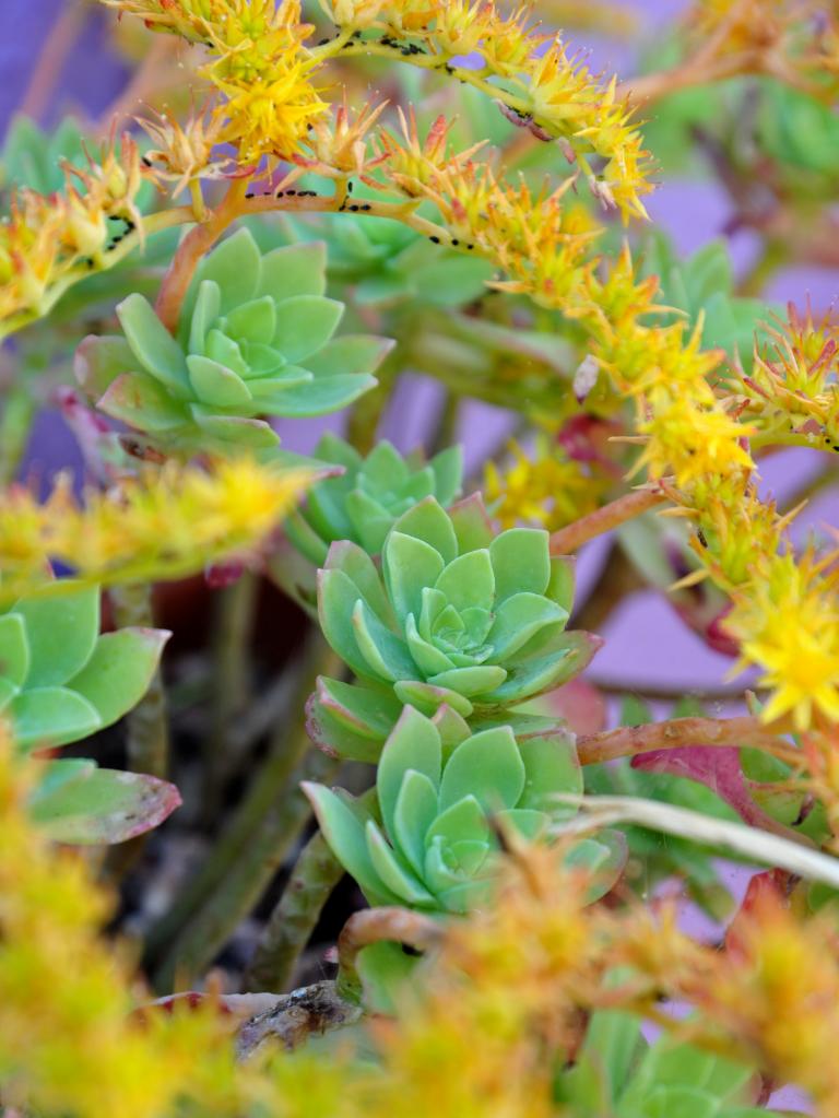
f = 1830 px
Please compare the yellow flower cluster at pixel <541, 489> and the pointed succulent leaf at pixel <104, 807> and say which is nearer to the camera.

the pointed succulent leaf

Report the point-to-point distance between the pointed succulent leaf at pixel <104, 807> and the yellow flower at pixel <692, 440>. [centimetres] No need to be exact.

8 cm

Tell me the distance between the green succulent rosette at pixel <452, 823> and the point at <568, 14>. [centimetres] No need to be exact.

22 cm

Depth to the green succulent rosette at pixel <452, 823>, please. [centimetres] No need to be exact.

21 cm

